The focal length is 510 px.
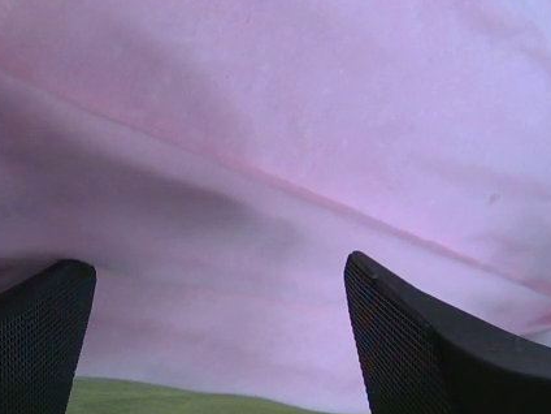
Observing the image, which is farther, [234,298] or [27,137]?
[234,298]

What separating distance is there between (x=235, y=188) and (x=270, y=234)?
0.026 metres

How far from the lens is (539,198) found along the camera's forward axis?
0.305 m

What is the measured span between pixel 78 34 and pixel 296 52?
75 mm

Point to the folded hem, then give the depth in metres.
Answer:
(208, 182), 0.171 metres

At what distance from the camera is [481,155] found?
259 millimetres

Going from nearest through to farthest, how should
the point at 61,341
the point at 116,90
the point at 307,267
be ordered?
1. the point at 61,341
2. the point at 116,90
3. the point at 307,267

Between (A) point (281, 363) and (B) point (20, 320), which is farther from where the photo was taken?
(A) point (281, 363)

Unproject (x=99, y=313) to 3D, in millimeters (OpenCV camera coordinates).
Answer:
(-57, 34, 161)

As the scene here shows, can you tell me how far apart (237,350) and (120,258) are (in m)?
0.067

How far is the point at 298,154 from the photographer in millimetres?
191

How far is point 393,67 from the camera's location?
0.673ft

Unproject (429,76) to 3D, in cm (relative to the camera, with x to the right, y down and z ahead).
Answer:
(6.5, -5.5, 21.9)

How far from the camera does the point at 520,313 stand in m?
0.333

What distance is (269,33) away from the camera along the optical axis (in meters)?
0.168

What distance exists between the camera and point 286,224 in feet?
0.646

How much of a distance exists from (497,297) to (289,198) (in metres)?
0.179

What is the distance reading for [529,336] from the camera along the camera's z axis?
353 mm
